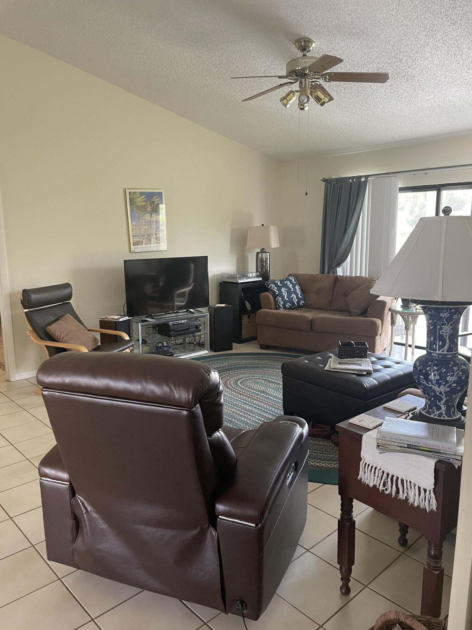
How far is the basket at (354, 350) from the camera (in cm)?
386.3
